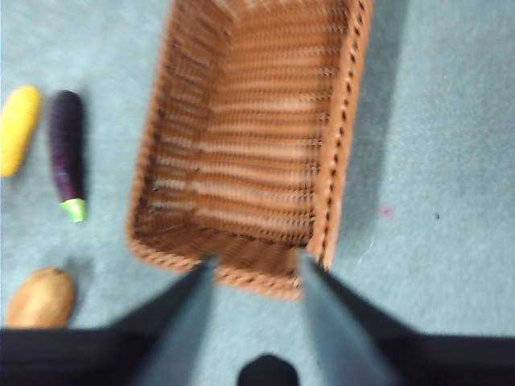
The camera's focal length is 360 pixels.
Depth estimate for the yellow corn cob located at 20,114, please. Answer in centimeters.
47.4
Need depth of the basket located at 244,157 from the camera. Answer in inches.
13.3
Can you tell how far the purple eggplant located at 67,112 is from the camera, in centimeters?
44.4
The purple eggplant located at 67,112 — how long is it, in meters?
0.153
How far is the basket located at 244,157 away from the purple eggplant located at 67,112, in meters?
0.253
